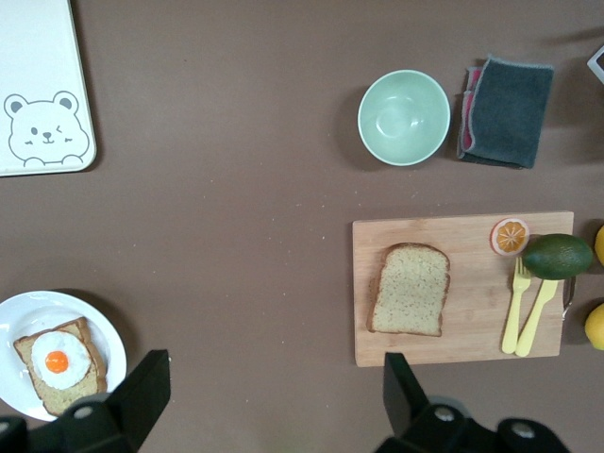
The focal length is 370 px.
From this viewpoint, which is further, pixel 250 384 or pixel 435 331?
pixel 250 384

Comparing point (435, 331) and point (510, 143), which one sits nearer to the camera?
point (510, 143)

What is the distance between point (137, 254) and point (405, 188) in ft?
1.375

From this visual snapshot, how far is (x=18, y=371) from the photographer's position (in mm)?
580

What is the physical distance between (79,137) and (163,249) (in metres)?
0.199

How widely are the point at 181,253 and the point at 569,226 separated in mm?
584

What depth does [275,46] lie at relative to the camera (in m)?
0.501

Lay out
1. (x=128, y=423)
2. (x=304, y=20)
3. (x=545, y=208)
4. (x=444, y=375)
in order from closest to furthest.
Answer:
(x=128, y=423) → (x=304, y=20) → (x=545, y=208) → (x=444, y=375)

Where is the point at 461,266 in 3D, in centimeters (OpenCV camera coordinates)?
(23.7, 5.8, 55.1)

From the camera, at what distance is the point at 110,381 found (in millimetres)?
577

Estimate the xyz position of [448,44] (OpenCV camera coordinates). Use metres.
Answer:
(0.199, -0.253, 0.500)

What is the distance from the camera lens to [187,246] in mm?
557

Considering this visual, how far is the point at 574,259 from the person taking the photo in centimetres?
48.3

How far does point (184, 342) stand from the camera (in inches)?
23.20

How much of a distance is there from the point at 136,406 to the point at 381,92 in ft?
1.518

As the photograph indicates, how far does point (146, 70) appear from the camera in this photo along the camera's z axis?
507 mm

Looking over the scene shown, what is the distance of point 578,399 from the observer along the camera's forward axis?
1.994 ft

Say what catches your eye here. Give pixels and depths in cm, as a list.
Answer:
- round white plate (17, 373): 58.0 cm
